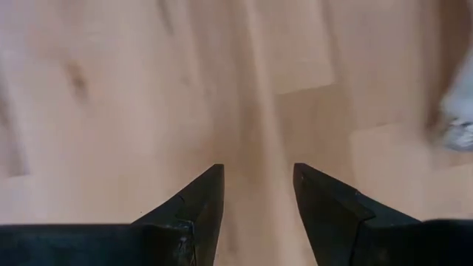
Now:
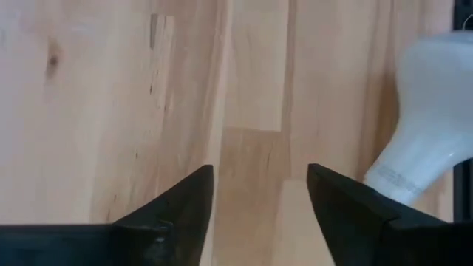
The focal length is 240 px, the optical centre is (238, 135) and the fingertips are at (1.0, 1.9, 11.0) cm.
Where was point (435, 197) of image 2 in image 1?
out of view
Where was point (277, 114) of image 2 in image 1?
[327, 65]
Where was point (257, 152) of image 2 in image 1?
[316, 108]
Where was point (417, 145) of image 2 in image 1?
out of view
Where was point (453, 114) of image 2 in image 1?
out of view
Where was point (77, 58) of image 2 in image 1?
[99, 71]
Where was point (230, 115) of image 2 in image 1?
[277, 80]
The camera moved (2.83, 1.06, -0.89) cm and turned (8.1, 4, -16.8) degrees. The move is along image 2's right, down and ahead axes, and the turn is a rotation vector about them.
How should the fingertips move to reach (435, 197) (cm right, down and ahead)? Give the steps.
In image 1: out of view, so can't triangulate
Depth ≈ 18.3 cm
Right of the camera ≈ 15.2 cm
Down from the camera ≈ 4.8 cm
From the fingertips = (right, down, depth) - fingertips = (15.2, 4.8, 18.3) - (1.0, 1.9, 11.0) = (14.2, 2.9, 7.3) cm
Between the fingers? no
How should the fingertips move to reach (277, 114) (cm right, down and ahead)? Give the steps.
In image 1: (327, 65)
Lens distortion: small
With the camera's turn undone = (327, 65) rotated by (-8.1, -4, 16.8) degrees = (318, 126)
Shift in x = 318 - 277 = 41 px
Pixels from centre = 318 - 238 = 80 px
Depth = (focal length * move right - pixels from centre * move ahead) / shift = (240 * 2.83 - 80 * (-0.89)) / 41 = (679.2 - (-71.2)) / 41 = 750.4 / 41 = 18.3 cm
Right of the camera = (x - centre x) * depth / focal length = (277 - 238) * 18.3 / 240 = 3.0 cm
Down from the camera = (y - centre y) * depth / focal length = (114 - 135) * 18.3 / 240 = -1.6 cm
From the fingertips = (right, down, depth) - fingertips = (3.0, -1.6, 18.3) - (1.0, 1.9, 11.0) = (2.0, -3.5, 7.3) cm
Between the fingers? no
